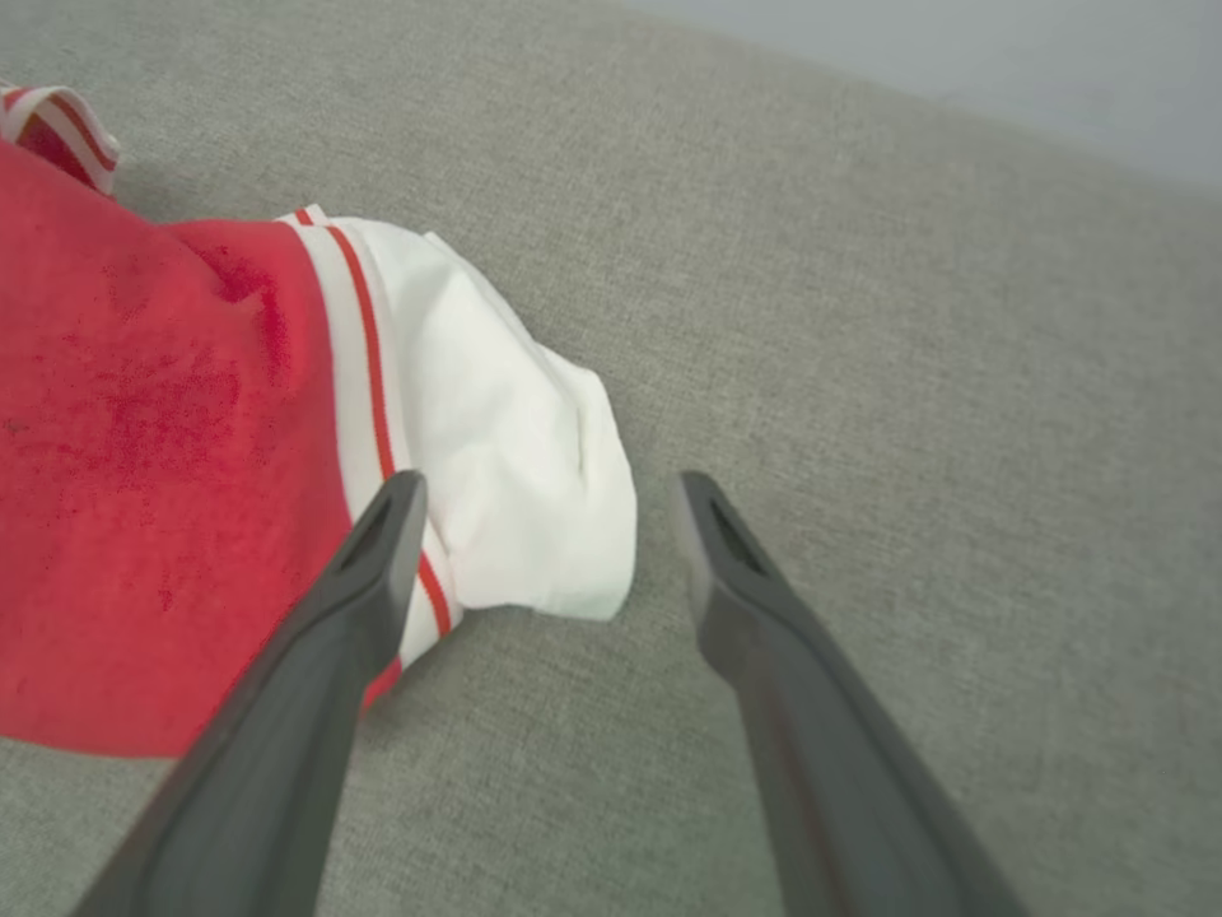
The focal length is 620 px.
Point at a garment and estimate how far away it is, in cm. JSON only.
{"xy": [83, 409], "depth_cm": 12.3}
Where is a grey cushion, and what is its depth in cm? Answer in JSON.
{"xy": [994, 364], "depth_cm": 18.9}
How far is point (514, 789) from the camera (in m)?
0.14
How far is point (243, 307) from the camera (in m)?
0.13
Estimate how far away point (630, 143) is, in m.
0.23
